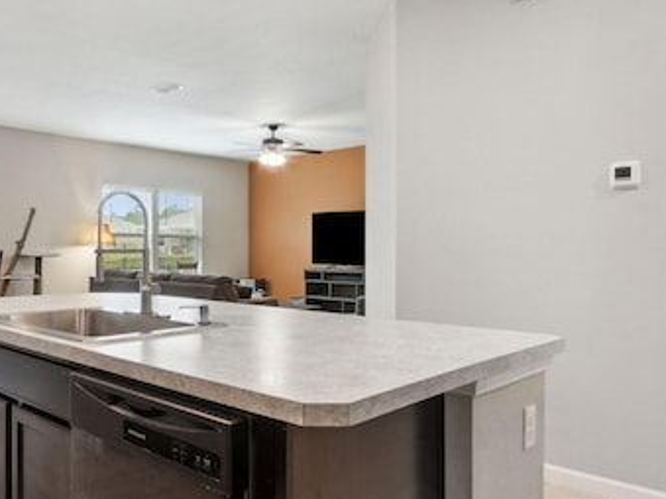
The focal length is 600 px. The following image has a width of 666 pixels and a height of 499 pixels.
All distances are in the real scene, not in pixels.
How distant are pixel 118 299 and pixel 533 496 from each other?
6.05ft

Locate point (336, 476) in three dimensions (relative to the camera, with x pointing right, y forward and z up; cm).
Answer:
(0, 113, -43)

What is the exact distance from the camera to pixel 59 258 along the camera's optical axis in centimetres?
764

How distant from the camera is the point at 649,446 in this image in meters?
2.91

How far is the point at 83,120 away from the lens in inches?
268

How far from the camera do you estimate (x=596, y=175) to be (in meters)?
3.03

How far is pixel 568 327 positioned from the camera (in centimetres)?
310

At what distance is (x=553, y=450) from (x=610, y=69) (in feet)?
6.04

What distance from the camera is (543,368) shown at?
5.88 feet

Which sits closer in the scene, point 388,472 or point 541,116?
point 388,472

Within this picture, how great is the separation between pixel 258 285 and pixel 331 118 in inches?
146

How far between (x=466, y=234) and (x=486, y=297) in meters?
0.35

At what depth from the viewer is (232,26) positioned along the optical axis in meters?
4.17

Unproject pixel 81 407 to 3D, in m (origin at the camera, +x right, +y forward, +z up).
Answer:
(-0.62, 1.40, -0.39)

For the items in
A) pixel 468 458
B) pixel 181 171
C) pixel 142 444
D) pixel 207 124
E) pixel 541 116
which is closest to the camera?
pixel 142 444

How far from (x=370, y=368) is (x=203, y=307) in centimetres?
96

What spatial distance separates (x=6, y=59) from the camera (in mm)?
4543

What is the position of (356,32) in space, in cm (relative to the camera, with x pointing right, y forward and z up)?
(14, 442, 157)

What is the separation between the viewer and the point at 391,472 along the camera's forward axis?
1.29 m

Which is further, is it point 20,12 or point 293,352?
point 20,12

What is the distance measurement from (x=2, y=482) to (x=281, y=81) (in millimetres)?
4461

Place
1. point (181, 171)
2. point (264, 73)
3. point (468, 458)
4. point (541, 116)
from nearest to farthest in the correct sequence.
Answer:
point (468, 458) < point (541, 116) < point (264, 73) < point (181, 171)

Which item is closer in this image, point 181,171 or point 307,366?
point 307,366
